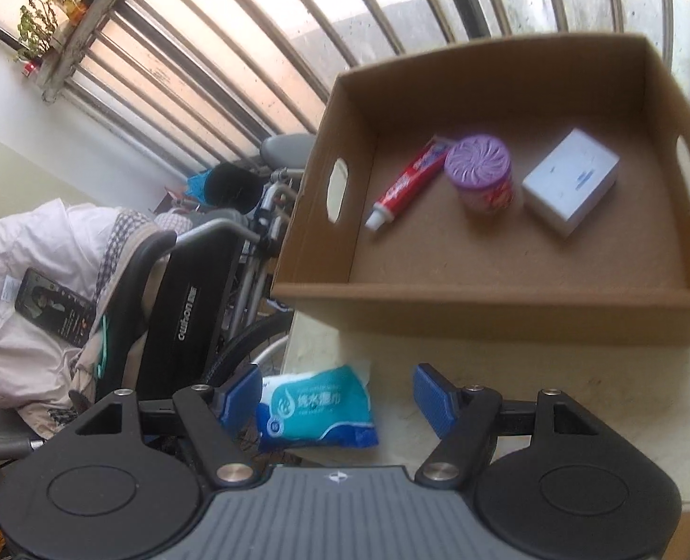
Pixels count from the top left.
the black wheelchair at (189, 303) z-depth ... 54 centimeters
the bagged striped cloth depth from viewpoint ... Bagged striped cloth not found
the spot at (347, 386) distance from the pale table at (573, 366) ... 21 centimeters
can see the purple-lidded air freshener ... Yes
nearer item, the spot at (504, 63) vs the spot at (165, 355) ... The spot at (504, 63)
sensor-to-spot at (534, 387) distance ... 26 centimeters
